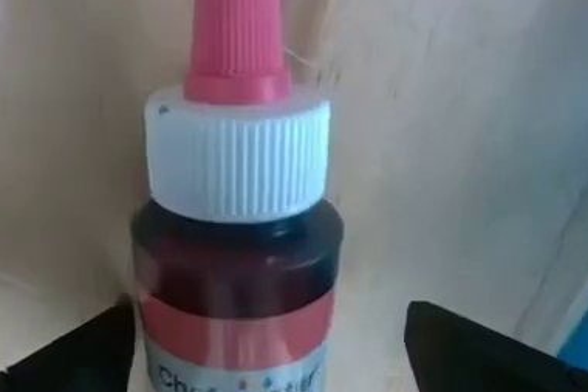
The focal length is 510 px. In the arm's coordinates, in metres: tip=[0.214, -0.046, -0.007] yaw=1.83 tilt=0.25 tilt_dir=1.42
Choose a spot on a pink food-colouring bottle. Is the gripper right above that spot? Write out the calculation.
Pink food-colouring bottle: pixel (232, 329)
Where the gripper would land: (282, 331)
Error right in the picture ≈ -0.016 m
Error up in the picture ≈ 0.018 m
Picture right, in the arm's axes = (cos(yaw), sin(yaw)) = (cos(1.83), sin(1.83)) = (-0.256, 0.967)
Picture up, in the arm's axes = (-sin(yaw), cos(yaw)) = (-0.967, -0.256)
Move = error right × picture right + error up × picture up = -0.016 × (-0.256, 0.967) + 0.018 × (-0.967, -0.256) = (-0.013, -0.020) m
Target = tip + move = (0.214, -0.046) + (-0.013, -0.020) = (0.201, -0.066) m
Length of the move = √((-0.013)² + (-0.020)²) = 0.024 m
Lined up (within 0.02 m)? 0.024 ≥ 0.02, so no
